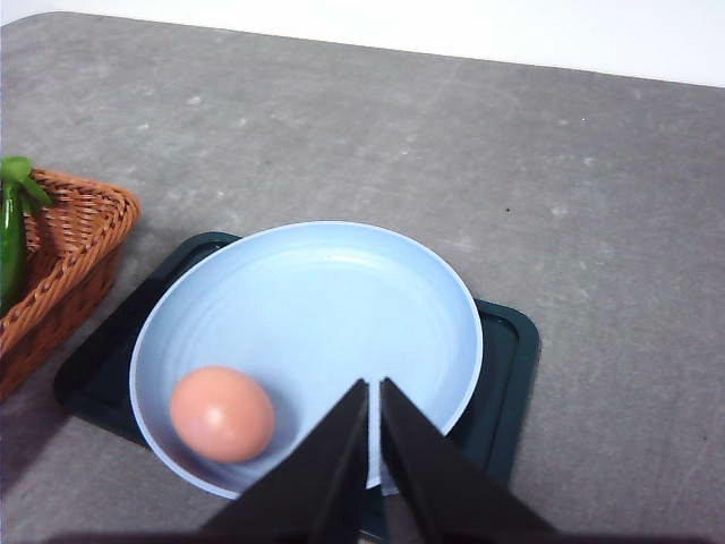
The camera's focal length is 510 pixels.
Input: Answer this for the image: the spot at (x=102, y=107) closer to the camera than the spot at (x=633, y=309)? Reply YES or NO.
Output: NO.
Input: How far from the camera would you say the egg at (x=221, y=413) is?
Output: 24.7 cm.
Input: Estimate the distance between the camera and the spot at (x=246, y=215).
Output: 43.4 cm.
